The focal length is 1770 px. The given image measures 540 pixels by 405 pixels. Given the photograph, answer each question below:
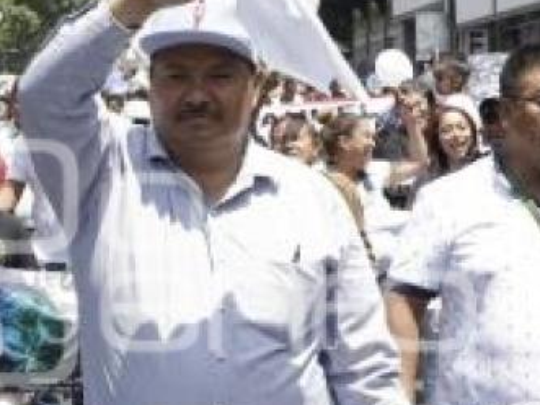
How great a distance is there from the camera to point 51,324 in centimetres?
750

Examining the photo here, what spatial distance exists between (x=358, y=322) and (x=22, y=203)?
5166 mm

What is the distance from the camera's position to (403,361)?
4.40 metres

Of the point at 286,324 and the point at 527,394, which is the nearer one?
the point at 286,324

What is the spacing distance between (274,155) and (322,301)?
323mm

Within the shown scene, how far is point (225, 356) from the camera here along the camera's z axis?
11.2 ft

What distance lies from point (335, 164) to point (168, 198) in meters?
5.06

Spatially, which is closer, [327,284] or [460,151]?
[327,284]

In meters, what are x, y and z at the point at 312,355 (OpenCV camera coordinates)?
(0.09, 0.31, 3.59)

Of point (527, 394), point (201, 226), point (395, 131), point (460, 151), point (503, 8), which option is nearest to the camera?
point (201, 226)

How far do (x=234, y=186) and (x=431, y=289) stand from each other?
1.03m

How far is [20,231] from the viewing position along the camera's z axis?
25.3ft

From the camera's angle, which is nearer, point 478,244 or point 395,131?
point 478,244

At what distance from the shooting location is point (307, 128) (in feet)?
32.0

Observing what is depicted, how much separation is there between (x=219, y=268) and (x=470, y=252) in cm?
104

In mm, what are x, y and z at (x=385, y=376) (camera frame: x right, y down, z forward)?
(245, 367, 3720)

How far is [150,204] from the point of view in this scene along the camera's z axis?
136 inches

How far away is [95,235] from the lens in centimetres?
350

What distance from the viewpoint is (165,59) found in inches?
136

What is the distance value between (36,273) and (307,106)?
653 cm

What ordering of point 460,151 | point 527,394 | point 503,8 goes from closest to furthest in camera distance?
point 527,394, point 460,151, point 503,8

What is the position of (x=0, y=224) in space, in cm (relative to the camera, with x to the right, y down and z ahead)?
(-117, 10, 770)

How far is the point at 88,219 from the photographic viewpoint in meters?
3.53
